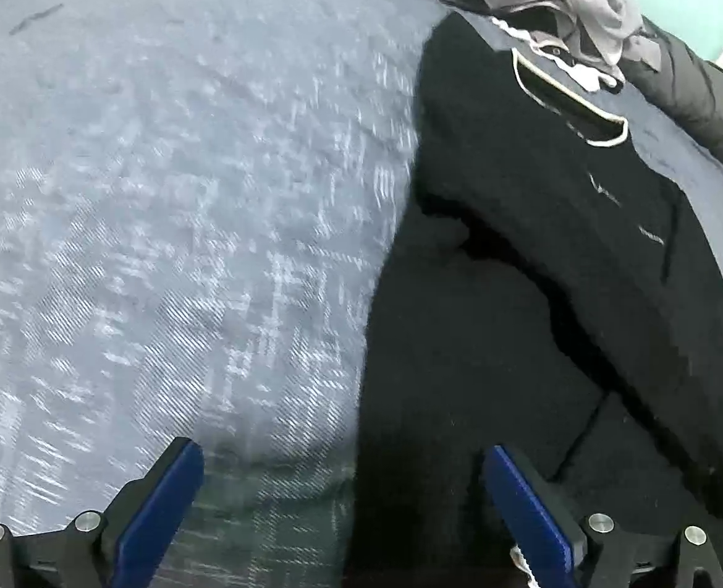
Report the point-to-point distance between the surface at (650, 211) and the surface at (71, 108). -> About 47.2cm
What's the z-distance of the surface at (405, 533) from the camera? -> About 11.4cm
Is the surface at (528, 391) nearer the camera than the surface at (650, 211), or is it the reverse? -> The surface at (528, 391)
